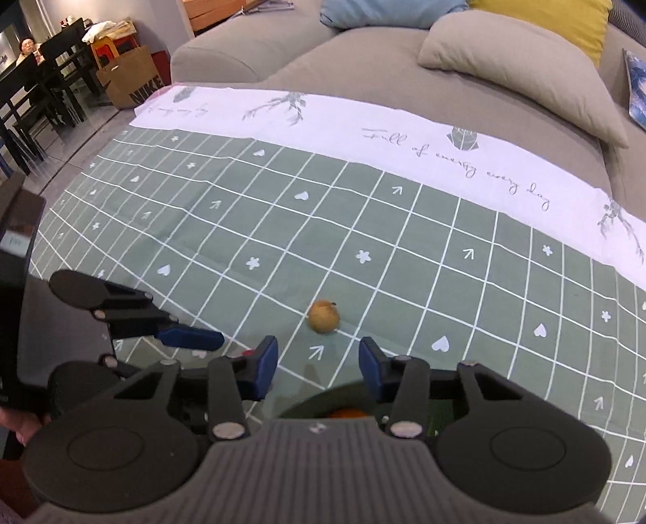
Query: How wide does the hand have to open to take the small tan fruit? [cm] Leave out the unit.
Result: 2.5
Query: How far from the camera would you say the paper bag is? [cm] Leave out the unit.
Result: 122.8
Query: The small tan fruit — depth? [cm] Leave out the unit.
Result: 23.5
